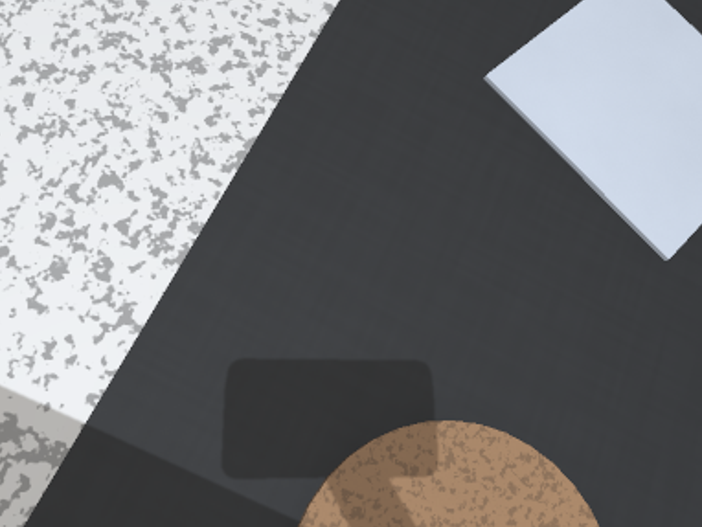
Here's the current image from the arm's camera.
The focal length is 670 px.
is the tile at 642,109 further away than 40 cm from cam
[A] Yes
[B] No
[B]
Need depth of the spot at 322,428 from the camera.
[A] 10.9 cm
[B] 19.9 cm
[B]
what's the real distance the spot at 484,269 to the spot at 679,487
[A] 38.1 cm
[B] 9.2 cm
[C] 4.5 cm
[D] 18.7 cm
[B]
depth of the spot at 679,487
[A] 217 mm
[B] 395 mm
[A]
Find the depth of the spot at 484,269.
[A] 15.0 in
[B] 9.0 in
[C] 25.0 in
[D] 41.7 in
[B]
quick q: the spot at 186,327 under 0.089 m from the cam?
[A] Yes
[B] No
[B]
